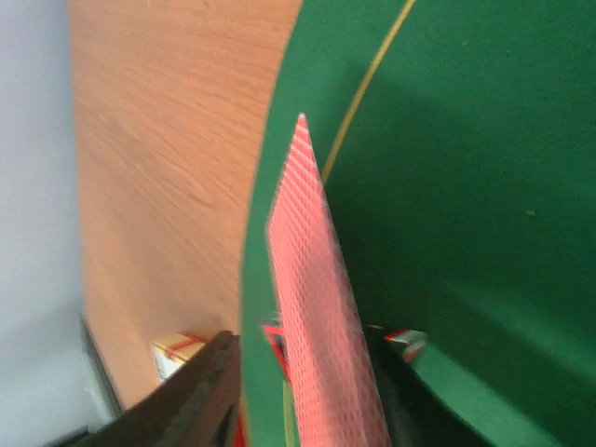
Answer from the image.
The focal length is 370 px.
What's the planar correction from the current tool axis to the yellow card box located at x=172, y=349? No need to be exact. Move the gripper 8 centimetres to the left and 9 centimetres down.
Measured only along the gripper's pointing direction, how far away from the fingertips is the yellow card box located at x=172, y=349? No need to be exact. 8 centimetres from the fingertips.
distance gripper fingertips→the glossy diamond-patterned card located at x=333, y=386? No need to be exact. Approximately 1 centimetre.
